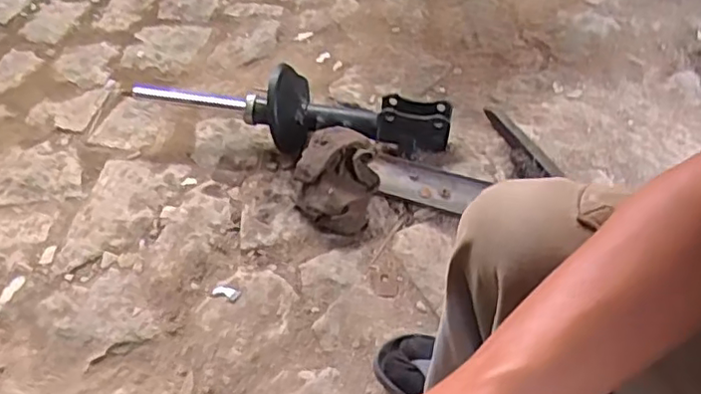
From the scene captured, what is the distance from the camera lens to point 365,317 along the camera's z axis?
94.6cm

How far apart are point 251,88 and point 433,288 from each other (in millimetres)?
668

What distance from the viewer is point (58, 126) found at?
1296mm

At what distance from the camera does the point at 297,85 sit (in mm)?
1163

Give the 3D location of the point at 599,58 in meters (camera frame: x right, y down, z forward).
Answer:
(0.507, -0.282, 1.281)

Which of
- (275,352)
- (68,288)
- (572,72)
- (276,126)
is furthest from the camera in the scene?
(572,72)

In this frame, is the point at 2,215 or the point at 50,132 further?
the point at 50,132

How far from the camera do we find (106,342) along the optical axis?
3.115 feet

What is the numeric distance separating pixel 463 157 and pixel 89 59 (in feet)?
2.913

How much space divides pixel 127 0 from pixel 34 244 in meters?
0.748

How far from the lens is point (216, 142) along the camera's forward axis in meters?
1.218

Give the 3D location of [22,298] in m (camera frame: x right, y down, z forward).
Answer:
(-0.538, 0.167, 1.035)

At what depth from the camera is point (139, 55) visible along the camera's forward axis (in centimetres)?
142.4

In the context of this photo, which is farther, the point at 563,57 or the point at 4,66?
the point at 4,66

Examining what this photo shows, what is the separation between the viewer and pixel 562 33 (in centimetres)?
135.8

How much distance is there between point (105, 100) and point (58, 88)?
0.154m

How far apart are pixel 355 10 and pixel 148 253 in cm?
77.0

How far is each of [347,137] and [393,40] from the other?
1.526 ft

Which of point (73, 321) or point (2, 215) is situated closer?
point (73, 321)

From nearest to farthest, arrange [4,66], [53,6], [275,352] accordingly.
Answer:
1. [275,352]
2. [4,66]
3. [53,6]

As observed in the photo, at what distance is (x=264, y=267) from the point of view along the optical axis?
39.96 inches

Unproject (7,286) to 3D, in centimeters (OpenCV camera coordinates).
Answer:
(-56.7, 14.7, 104.3)

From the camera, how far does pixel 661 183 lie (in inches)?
13.40
